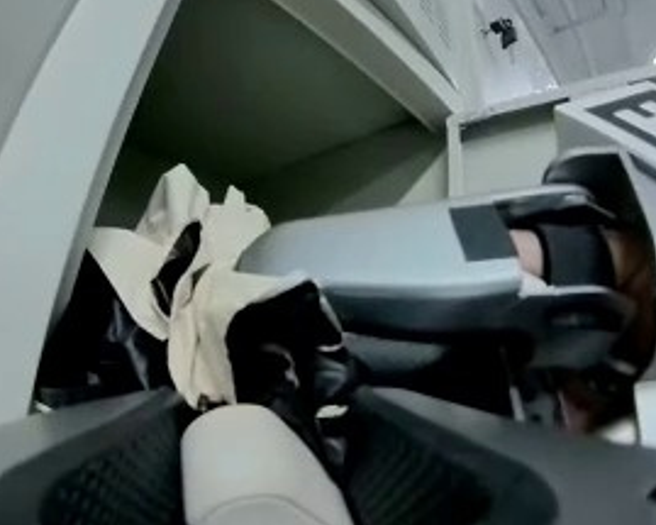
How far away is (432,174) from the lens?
0.328 metres

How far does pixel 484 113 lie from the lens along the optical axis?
0.956 feet

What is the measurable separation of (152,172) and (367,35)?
38.3 cm

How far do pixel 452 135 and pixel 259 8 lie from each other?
7.51 inches

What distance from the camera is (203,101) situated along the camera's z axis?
342mm

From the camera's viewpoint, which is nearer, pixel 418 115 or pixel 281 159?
pixel 418 115

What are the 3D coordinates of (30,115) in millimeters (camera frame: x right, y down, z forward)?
(-91, -44, 84)

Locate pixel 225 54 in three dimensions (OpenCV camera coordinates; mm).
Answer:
(-82, -175, 270)

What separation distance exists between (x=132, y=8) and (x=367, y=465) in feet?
0.576

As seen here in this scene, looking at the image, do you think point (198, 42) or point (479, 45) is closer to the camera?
point (198, 42)

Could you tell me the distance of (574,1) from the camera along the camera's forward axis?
124.68 inches

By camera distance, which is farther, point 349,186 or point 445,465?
point 349,186

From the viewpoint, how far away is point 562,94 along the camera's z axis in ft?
0.813

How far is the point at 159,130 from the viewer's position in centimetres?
40.8

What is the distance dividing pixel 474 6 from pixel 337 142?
0.850 feet

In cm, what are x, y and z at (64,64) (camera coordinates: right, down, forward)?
(-8.7, -6.5, 9.2)

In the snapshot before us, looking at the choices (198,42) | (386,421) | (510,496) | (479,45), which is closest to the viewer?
(510,496)

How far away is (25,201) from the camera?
8.5 cm

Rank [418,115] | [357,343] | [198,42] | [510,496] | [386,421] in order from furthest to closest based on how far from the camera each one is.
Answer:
[418,115]
[198,42]
[357,343]
[386,421]
[510,496]

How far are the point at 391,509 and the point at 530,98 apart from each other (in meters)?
0.299

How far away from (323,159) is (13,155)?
371mm

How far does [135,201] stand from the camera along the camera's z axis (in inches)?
18.38

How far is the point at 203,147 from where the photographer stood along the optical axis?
44.4 centimetres
